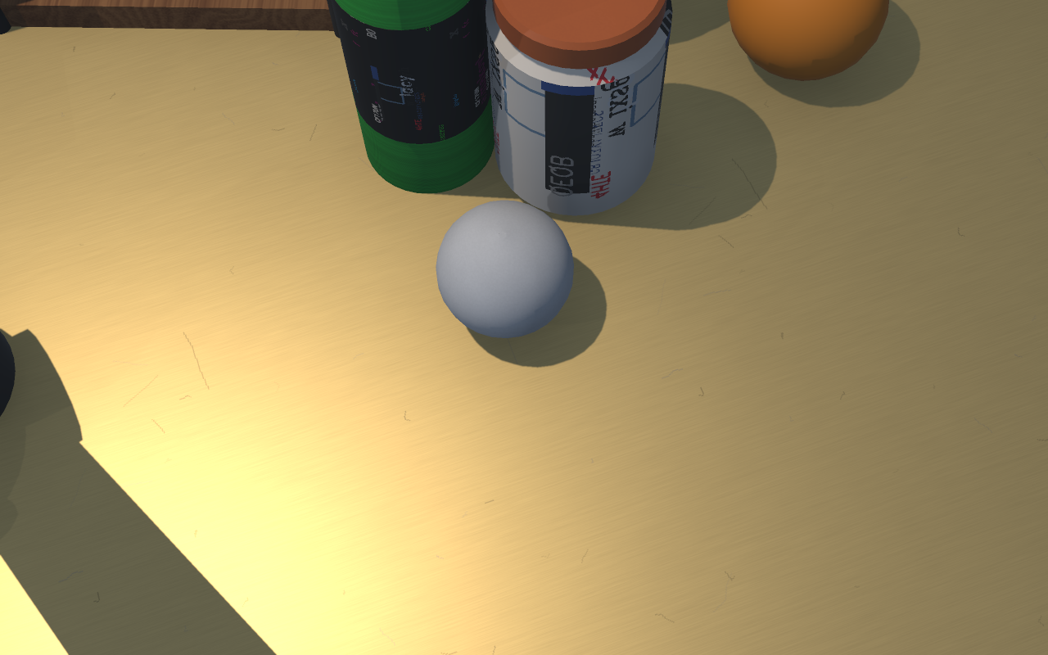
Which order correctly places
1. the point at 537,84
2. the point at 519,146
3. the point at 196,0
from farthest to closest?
the point at 196,0 > the point at 519,146 > the point at 537,84

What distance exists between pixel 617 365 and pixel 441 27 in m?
0.158

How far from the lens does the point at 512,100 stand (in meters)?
0.514

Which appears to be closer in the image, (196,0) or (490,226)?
(490,226)

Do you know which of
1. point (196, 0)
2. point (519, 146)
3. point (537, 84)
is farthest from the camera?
point (196, 0)

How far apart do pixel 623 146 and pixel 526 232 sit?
0.058m

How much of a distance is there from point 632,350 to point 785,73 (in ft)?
0.481

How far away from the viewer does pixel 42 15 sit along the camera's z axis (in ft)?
2.041

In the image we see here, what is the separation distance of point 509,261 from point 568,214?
73mm

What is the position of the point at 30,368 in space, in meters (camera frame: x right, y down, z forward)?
(-0.209, 0.018, 0.551)

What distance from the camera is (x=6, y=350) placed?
542 millimetres

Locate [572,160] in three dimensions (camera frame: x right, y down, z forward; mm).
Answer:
(20, -68, 532)

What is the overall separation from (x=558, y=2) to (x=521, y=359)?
0.151m

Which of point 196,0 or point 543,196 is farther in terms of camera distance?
point 196,0

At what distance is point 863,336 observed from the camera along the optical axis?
550 millimetres

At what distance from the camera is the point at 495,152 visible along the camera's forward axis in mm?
579

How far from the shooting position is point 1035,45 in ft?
2.016

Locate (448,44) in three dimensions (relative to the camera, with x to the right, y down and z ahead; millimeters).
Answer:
(-29, -108, 496)

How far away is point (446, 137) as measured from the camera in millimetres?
549

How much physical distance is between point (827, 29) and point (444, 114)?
0.557ft

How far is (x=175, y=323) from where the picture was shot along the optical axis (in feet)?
1.834

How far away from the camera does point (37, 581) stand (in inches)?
20.11
